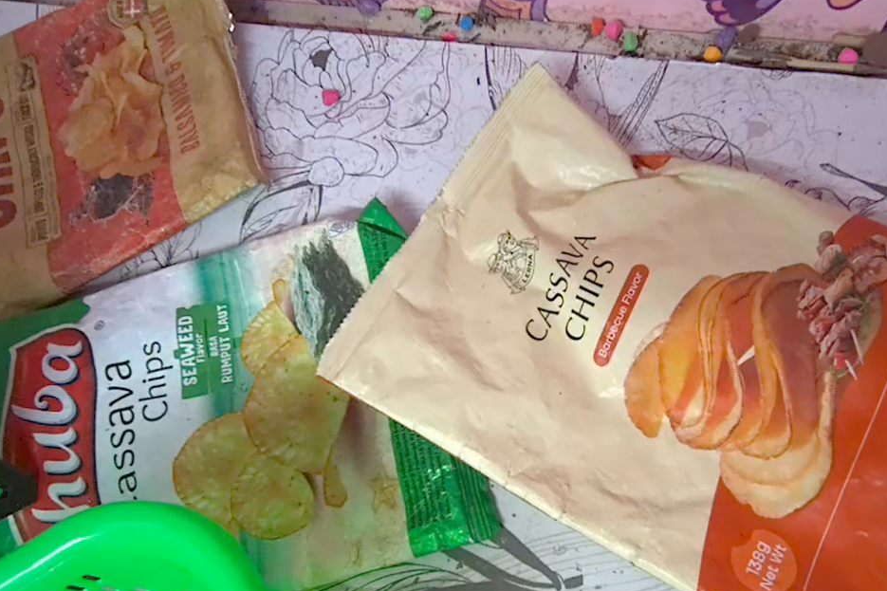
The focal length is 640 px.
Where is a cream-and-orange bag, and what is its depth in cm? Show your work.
Location: (724, 370)
Edges: (607, 546), (757, 177)
Apparent span = sqrt((757 - 607)**2 + (546 - 177)**2) = 398 px
Physical span ~ 18.4 cm
Depth = focal length * physical span / apparent span = 640 * 18.4 / 398 = 29.6 cm
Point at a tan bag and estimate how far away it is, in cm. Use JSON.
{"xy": [35, 160], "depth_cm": 41.1}
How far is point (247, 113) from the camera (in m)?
0.402
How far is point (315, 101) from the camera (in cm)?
40.5
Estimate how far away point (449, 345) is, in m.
0.312
